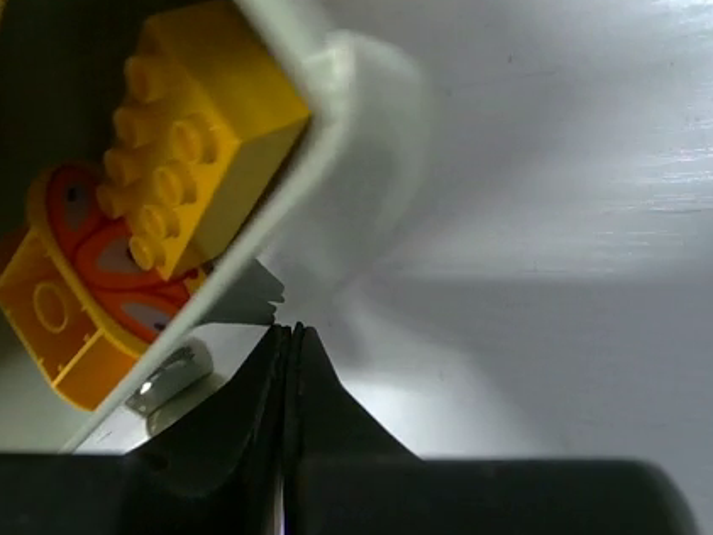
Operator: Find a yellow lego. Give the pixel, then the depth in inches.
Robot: (205, 132), 4.4 inches
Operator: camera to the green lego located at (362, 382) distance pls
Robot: not in frame
